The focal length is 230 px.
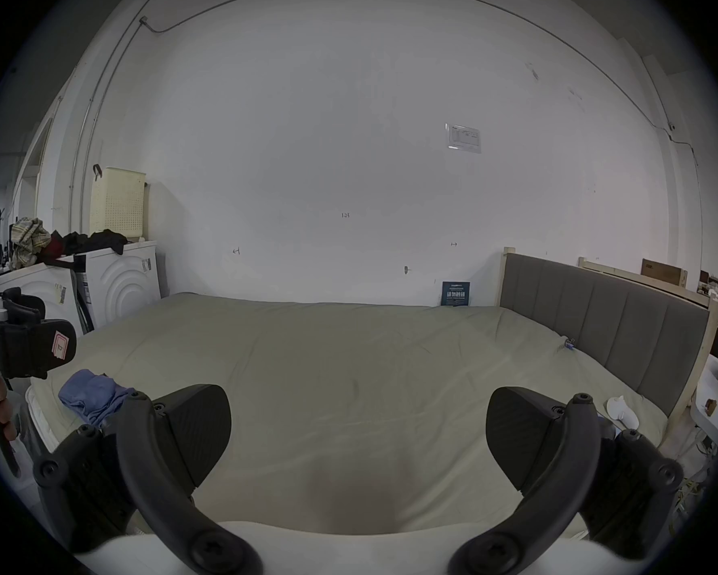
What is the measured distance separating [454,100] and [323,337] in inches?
58.57

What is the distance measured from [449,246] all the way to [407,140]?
0.64 m

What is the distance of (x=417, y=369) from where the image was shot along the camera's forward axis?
60.5 centimetres

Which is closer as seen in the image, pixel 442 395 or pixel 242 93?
pixel 442 395

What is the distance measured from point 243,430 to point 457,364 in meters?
0.58

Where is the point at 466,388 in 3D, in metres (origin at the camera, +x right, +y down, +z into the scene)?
(0.275, 0.260, 0.512)

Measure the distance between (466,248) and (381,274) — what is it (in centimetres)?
51.2

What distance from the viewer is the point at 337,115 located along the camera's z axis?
1.04m

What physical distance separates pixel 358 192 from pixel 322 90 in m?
0.69

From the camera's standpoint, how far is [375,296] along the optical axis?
4.164 ft

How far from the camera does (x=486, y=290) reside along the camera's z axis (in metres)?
1.26

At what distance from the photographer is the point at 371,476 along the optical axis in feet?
0.97

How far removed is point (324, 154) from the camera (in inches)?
43.17

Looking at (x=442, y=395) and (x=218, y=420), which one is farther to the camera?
(x=442, y=395)

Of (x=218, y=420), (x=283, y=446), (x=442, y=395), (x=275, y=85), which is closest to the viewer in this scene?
(x=218, y=420)

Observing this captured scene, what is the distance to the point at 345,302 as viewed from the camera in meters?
1.27

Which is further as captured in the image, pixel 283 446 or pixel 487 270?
pixel 487 270

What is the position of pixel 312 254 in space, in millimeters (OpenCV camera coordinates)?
(-252, -180, 1218)

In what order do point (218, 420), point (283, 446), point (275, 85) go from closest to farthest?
point (218, 420)
point (283, 446)
point (275, 85)

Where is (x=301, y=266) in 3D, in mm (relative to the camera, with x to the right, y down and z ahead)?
(-316, -116, 1233)

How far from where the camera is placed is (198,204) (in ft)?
3.76

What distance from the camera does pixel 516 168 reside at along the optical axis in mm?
1087

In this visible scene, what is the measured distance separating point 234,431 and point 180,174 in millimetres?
1576
